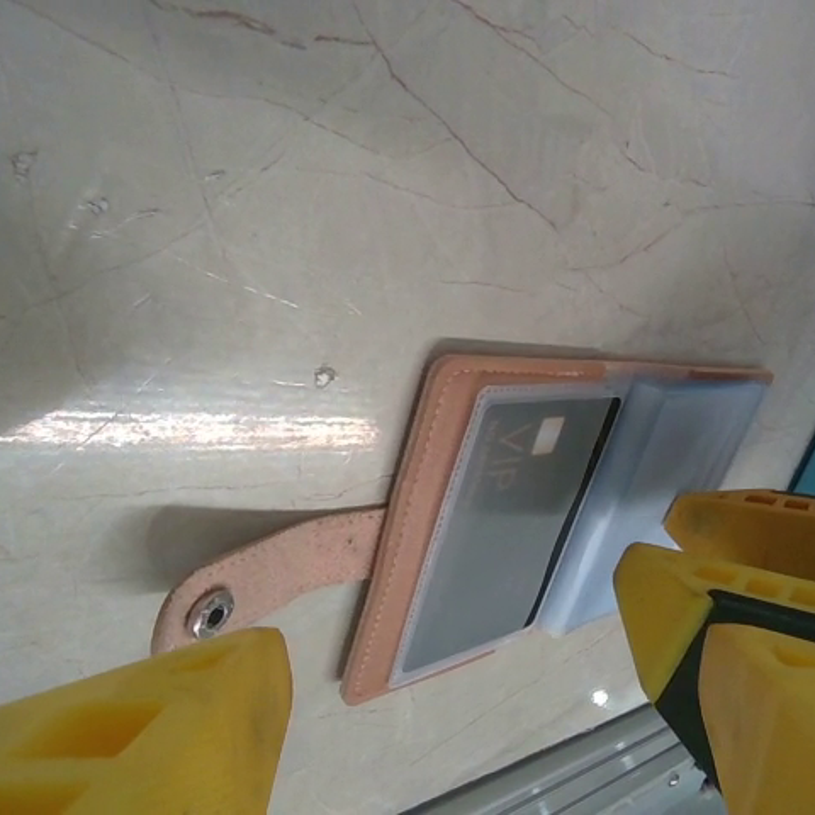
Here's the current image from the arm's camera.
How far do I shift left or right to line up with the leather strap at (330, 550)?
4 centimeters to the left
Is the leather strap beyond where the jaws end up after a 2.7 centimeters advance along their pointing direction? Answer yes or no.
yes
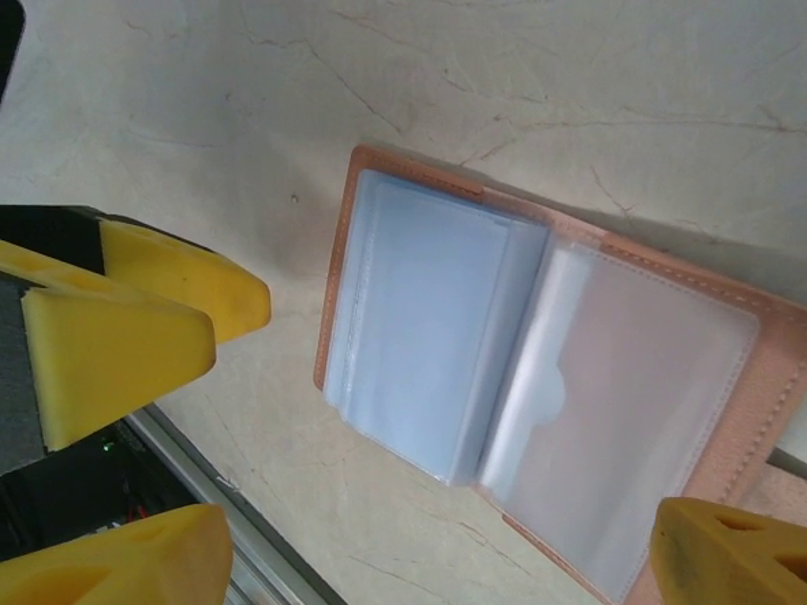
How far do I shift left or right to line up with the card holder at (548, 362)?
4 centimeters to the right
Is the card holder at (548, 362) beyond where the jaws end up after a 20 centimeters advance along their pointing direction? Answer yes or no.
no
